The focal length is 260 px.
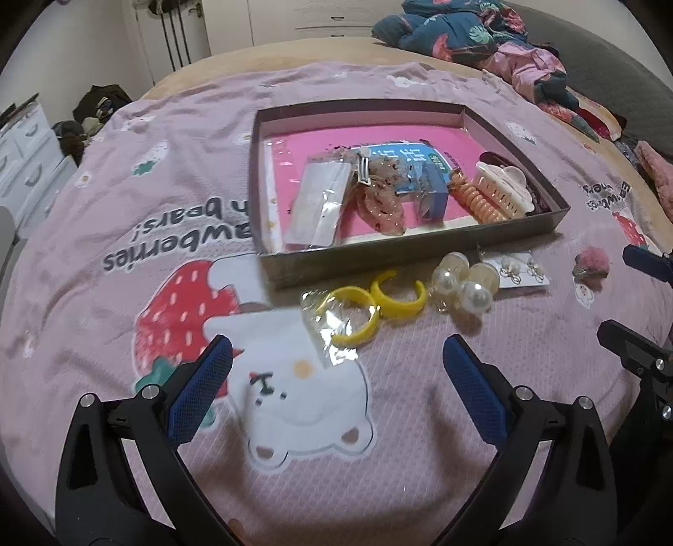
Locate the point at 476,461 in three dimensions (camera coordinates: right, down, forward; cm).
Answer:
(8.1, 11.2, 10.1)

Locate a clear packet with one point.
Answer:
(317,201)

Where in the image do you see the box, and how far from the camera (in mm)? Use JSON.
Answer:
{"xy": [420, 252], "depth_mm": 168}

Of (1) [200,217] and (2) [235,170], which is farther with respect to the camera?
(2) [235,170]

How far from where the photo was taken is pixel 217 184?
226 mm

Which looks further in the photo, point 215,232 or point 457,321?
point 215,232

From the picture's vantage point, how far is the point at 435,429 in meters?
0.117

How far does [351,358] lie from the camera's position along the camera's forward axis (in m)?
0.144

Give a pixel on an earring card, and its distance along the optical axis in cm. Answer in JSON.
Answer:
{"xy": [517, 271], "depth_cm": 16.8}

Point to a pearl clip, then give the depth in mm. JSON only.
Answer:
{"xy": [462, 281], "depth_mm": 146}

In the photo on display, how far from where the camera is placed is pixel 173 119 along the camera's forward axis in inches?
13.28

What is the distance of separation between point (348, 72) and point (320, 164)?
401mm

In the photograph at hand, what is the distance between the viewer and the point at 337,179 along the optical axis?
0.186m

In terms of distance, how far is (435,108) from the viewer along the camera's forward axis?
30.1 centimetres

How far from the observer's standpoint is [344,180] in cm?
18.4

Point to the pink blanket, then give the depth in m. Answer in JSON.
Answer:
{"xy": [126, 210], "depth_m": 0.210}

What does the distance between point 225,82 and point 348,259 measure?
555 millimetres

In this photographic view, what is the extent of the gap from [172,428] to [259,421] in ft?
0.244

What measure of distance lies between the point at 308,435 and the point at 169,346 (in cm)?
10.5

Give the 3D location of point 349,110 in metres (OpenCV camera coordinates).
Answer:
(0.017, -0.201, 0.287)

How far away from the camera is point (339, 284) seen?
0.171 metres

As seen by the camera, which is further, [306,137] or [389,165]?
[306,137]

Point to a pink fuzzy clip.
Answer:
(591, 262)
